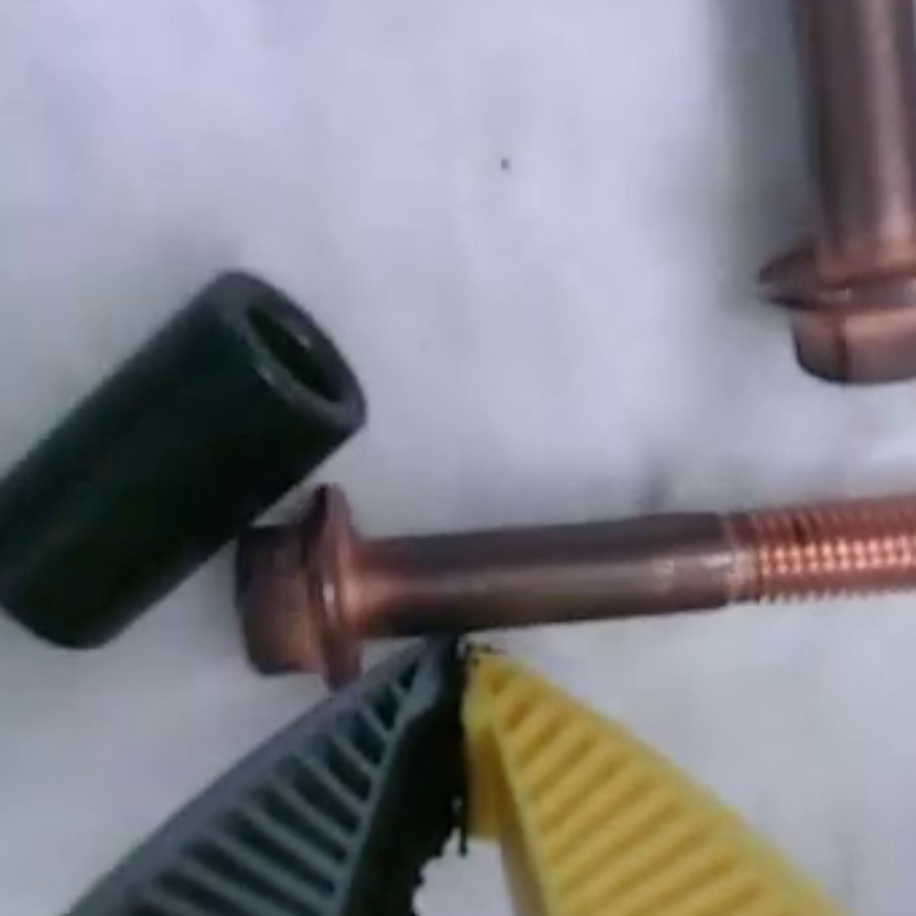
the loose sleeve at 162,462 size along longest axis (inches) = 1.5
breadth of the loose sleeve at 162,462 (inches) = 0.7
